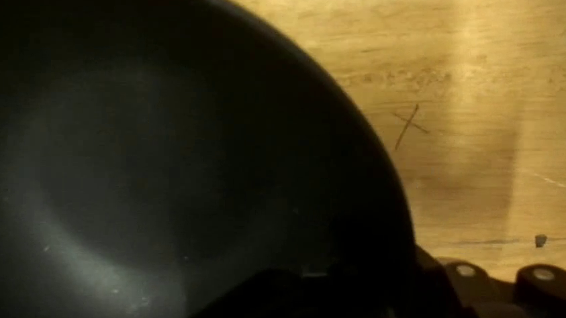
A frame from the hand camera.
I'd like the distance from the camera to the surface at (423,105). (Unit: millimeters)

175 mm from the camera.

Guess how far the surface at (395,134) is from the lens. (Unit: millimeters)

Looks like 179 mm.

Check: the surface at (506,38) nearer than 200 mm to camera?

yep

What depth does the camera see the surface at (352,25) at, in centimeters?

Somewhere near 16.6 cm.

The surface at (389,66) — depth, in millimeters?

It's 170 mm away.

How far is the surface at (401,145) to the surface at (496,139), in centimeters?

It's about 3.4 cm.

